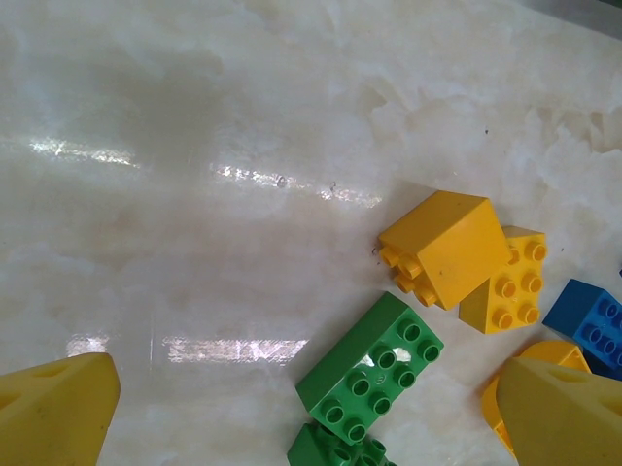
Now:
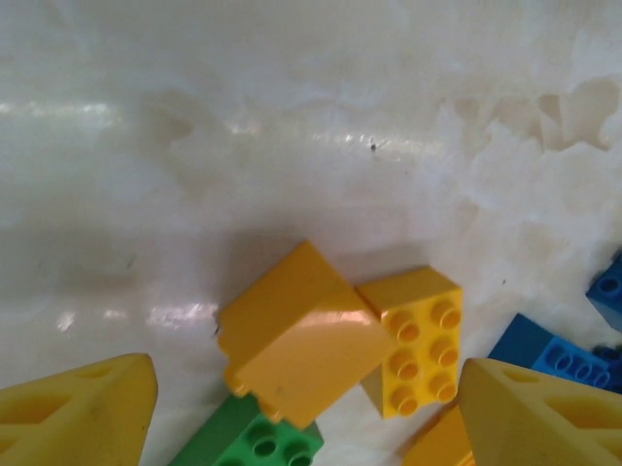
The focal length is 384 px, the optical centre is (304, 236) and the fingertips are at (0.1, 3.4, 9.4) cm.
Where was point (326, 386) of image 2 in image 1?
[468, 277]
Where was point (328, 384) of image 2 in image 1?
[469, 276]
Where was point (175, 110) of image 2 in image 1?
[378, 89]
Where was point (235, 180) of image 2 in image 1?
[404, 140]
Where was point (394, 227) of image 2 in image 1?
[493, 191]
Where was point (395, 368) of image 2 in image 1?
[499, 288]
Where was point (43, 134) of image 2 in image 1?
[306, 92]
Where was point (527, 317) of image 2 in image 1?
[579, 281]
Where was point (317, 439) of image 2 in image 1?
[439, 342]
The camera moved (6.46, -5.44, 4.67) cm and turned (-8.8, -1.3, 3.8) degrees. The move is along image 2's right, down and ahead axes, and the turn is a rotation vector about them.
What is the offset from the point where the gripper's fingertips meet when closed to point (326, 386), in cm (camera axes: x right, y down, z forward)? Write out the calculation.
Match in image 1: (468, 277)
Lens distortion: small
Without the rotation = (468, 277) rotated by (8.8, 1.3, -3.8) degrees = (478, 207)
Disparity in y = 207 − 386 = -179 px
Pixels from centre = 207 − 236 = -29 px
Depth = (focal length × move down − pixels from centre × move ahead) ÷ disparity = (384 × (-5.44) − (-29) × 4.67) ÷ (-179) = (-2088.96 − (-135.43)) ÷ (-179) = -1953.53 ÷ (-179) = 10.9 cm
Right of the camera = (x − centre x) × depth ÷ focal length = (326 − 304) × 10.9 ÷ 384 = 0.6 cm
Down from the camera = (y − centre y) × depth ÷ focal length = (386 − 236) × 10.9 ÷ 384 = 4.3 cm
From the fingertips = (right, down, depth) − fingertips = (0.6, 4.3, 10.9) − (0.1, 3.4, 9.4) = (0.5, 0.9, 1.5) cm
Would the fingertips close on that exact spot? maybe
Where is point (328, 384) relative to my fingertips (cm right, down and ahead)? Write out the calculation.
Match in image 1: (469, 276)
Lens distortion: small
Without the rotation = (469, 276) rotated by (8.8, 1.3, -3.8) degrees = (479, 206)
Disparity in y = 206 − 384 = -178 px
Pixels from centre = 206 − 236 = -30 px
Depth = (focal length × move down − pixels from centre × move ahead) ÷ disparity = (384 × (-5.44) − (-30) × 4.67) ÷ (-178) = (-2088.96 − (-140.1)) ÷ (-178) = -1948.86 ÷ (-178) = 10.9 cm
Right of the camera = (x − centre x) × depth ÷ focal length = (328 − 304) × 10.9 ÷ 384 = 0.7 cm
Down from the camera = (y − centre y) × depth ÷ focal length = (384 − 236) × 10.9 ÷ 384 = 4.2 cm
From the fingertips = (right, down, depth) − fingertips = (0.7, 4.2, 10.9) − (0.1, 3.4, 9.4) = (0.6, 0.8, 1.5) cm
Would the fingertips close on that exact spot? maybe
